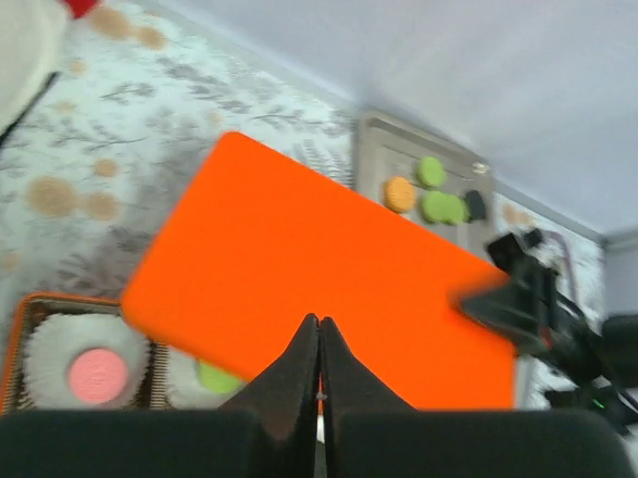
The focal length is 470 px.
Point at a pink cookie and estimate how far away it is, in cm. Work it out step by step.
Pixel: (97, 375)
Endpoints: (78, 357), (117, 396)
Apparent size = sqrt((117 - 78)^2 + (396 - 357)^2) = 55 px
Real size: about 4.5 cm
Depth = focal length * real size / apparent size = 470 * 4.5 / 55 = 38.5 cm
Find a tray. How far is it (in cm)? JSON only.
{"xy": [39, 304], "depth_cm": 37.5}
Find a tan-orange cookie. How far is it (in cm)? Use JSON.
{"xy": [398, 189], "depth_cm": 62.0}
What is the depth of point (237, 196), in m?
0.369
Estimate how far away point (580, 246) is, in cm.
84.9
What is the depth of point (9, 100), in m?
0.352
